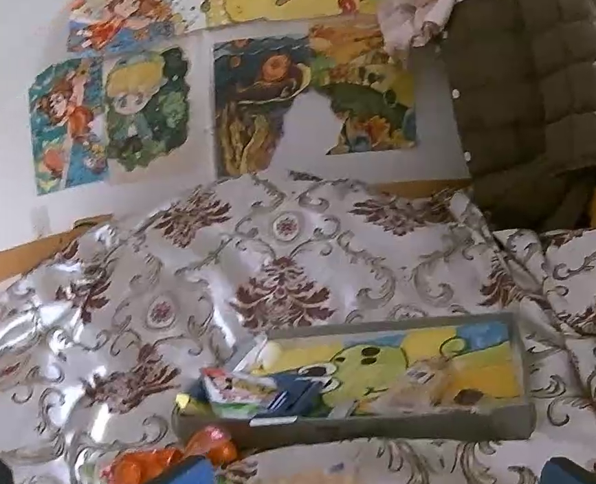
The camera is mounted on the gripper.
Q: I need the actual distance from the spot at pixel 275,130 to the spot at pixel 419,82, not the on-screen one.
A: approximately 39.7 centimeters
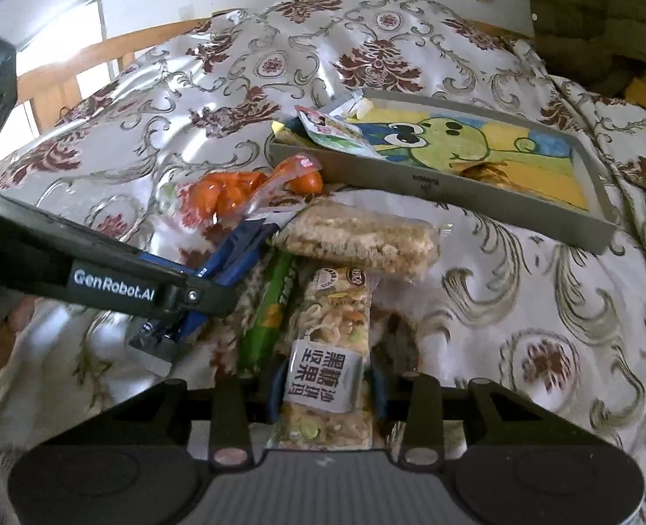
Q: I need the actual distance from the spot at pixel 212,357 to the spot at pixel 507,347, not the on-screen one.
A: approximately 17.7 centimeters
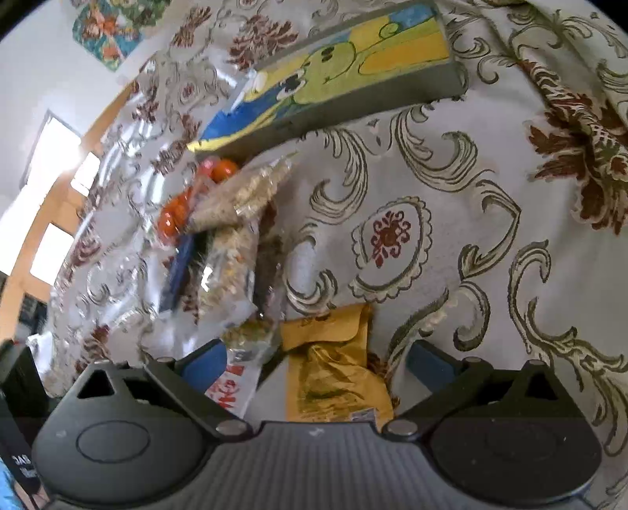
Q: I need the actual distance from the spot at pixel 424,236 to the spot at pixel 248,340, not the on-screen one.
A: approximately 14.3 centimeters
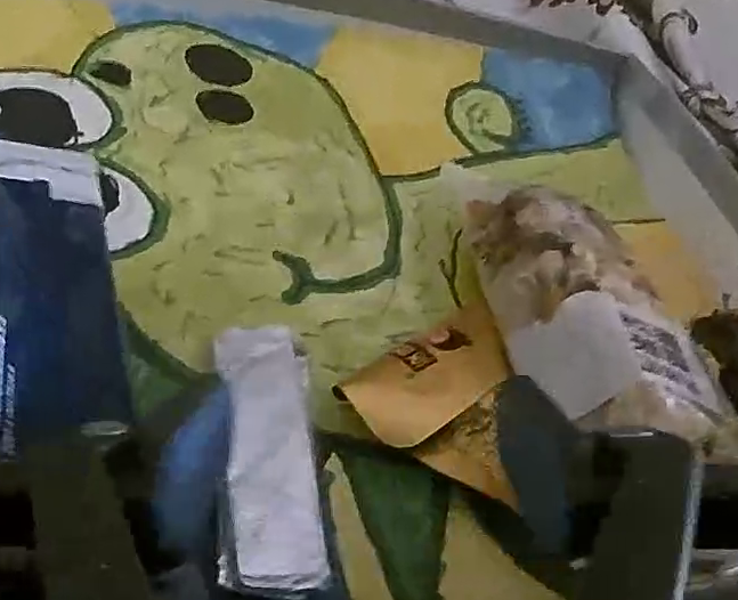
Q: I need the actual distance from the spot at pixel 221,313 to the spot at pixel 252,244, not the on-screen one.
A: approximately 3.0 centimeters
